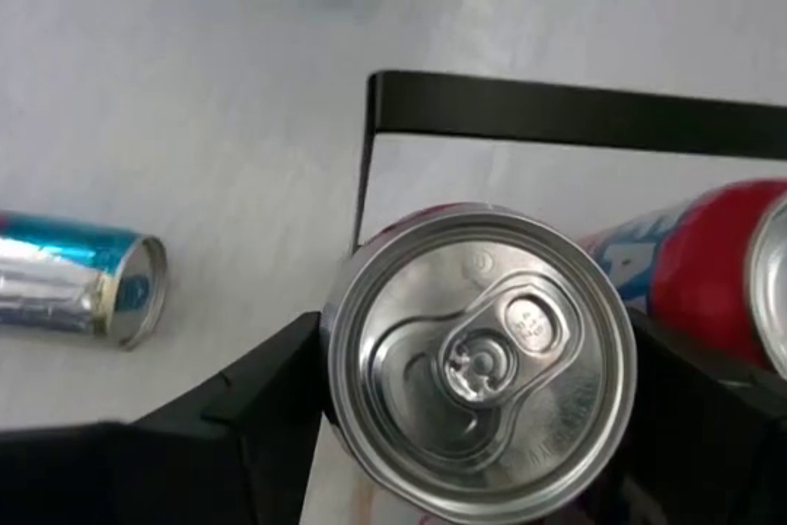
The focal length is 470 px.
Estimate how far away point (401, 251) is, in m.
0.088
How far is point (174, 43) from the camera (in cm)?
25.4
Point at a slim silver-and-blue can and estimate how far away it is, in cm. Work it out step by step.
Location: (64, 276)
Edge pixels: (48, 328), (65, 220)
Size in the image = √((65 - 48)² + (328 - 220)²) = 109 px
True size ≈ 4.4 cm
Depth = focal length · true size / size in the image = 470 · 4.4 / 109 = 19.0 cm
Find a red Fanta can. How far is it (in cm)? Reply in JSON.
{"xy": [751, 267], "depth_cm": 10.0}
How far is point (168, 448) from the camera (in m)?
0.042
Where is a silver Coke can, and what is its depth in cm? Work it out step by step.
Location: (478, 343)
Edge pixels: (333, 292), (621, 436)
Size in the image = √((621 - 333)² + (436 - 292)²) = 322 px
True size ≈ 5.9 cm
Depth = focal length · true size / size in the image = 470 · 5.9 / 322 = 8.6 cm
